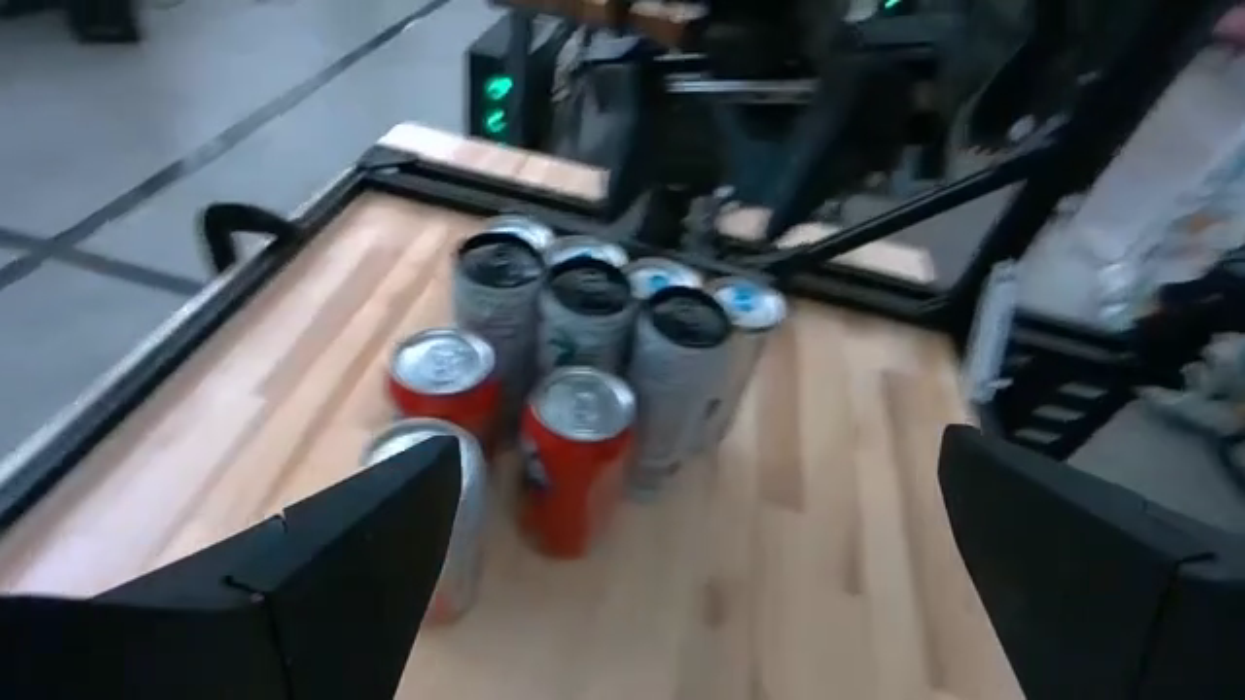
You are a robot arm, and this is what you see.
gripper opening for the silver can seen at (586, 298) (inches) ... 2.1
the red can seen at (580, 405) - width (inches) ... 2.3
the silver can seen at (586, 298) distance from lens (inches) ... 14.7
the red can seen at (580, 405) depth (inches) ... 13.9
